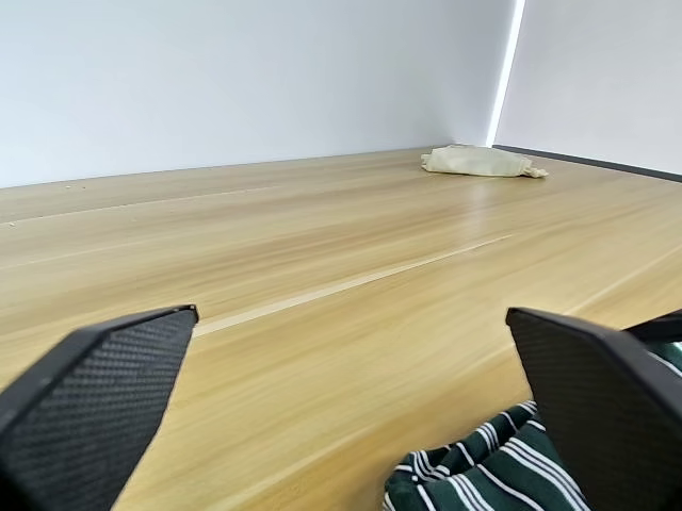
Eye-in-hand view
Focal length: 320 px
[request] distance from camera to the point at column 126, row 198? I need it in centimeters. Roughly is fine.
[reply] 45
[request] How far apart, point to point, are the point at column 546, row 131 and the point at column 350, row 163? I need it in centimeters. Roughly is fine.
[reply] 51
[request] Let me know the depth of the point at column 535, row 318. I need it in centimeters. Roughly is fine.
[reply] 8
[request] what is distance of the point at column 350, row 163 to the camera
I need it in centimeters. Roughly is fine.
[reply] 66
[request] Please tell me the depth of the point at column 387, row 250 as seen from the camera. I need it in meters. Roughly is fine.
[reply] 0.34
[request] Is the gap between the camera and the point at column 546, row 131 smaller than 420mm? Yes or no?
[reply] No
